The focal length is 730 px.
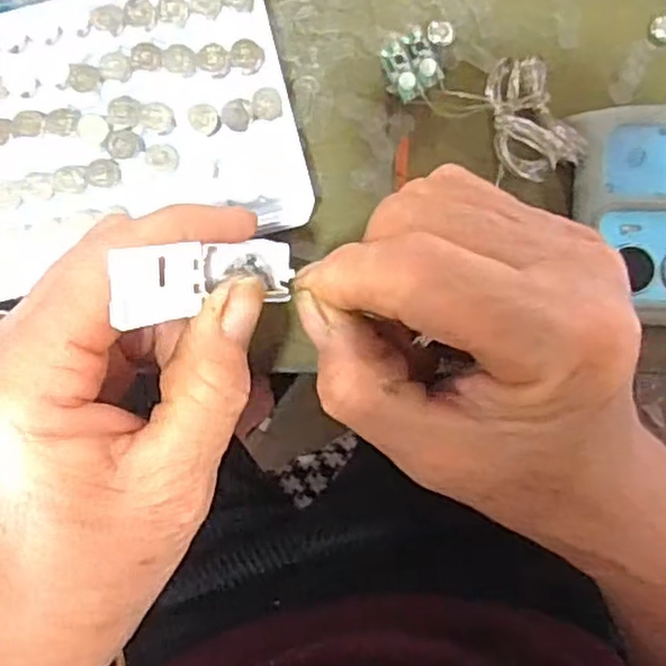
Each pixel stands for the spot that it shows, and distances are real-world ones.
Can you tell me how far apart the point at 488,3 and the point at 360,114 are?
6.7 centimetres

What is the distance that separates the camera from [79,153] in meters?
0.250

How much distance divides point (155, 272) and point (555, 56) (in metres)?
0.199

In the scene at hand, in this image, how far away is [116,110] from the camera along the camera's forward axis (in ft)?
0.826

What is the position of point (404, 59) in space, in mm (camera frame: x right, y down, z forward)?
(26, -102, 278)

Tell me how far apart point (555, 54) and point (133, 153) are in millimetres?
171

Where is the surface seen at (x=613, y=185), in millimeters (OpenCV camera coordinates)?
(105, -56, 284)

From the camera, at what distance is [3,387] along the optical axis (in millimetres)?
164

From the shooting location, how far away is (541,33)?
298 mm

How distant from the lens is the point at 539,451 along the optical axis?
0.182 meters

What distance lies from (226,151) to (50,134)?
2.42 inches

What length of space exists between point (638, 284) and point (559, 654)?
0.615 ft

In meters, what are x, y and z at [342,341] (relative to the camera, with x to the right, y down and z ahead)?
(0.002, 0.002, 0.190)

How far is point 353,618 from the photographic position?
0.391 metres

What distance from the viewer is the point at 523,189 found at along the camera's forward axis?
0.966 feet

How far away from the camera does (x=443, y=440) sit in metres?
0.186

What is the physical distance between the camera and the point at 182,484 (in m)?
0.183
